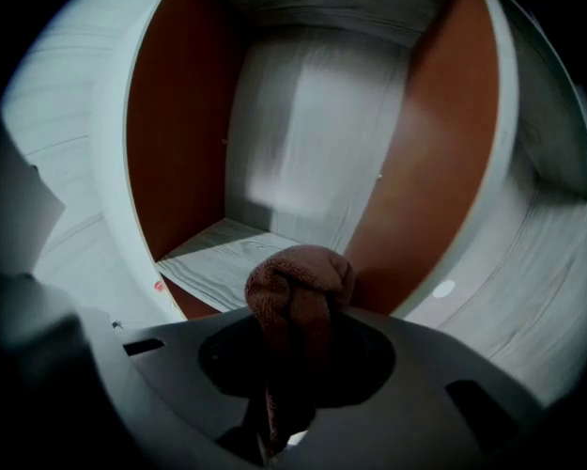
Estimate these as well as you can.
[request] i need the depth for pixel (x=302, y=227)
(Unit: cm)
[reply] 20.4 centimetres.
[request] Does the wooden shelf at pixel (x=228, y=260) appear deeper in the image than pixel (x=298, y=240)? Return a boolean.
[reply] False
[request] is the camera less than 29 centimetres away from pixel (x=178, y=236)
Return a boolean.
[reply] True
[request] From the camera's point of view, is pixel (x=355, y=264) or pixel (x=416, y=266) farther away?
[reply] Pixel (x=355, y=264).
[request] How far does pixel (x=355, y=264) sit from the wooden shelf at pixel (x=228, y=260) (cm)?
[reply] 14.2 centimetres.
